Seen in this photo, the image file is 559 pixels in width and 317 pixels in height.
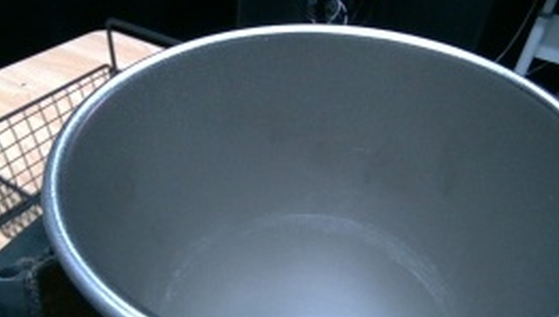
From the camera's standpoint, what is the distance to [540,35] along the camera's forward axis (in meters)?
1.540

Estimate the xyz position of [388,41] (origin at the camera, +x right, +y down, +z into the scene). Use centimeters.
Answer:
(2.2, -2.4, 9.7)

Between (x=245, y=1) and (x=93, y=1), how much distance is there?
1.589ft

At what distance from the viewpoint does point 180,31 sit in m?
1.665

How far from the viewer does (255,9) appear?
161.2 centimetres

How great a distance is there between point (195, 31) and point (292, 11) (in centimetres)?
36.8

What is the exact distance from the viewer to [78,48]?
0.599 meters

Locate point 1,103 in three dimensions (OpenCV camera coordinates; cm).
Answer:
(-29.1, -5.7, 48.3)

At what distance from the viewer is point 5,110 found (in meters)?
0.474

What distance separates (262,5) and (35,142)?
4.202ft

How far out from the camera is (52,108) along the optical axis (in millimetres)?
483

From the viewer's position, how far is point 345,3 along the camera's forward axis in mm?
1878

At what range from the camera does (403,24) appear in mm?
1872

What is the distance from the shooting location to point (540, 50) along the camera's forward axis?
5.132 feet

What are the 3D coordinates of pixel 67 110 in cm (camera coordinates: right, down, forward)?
(-21.9, -4.9, 48.0)

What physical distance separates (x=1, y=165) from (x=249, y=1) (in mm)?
1321
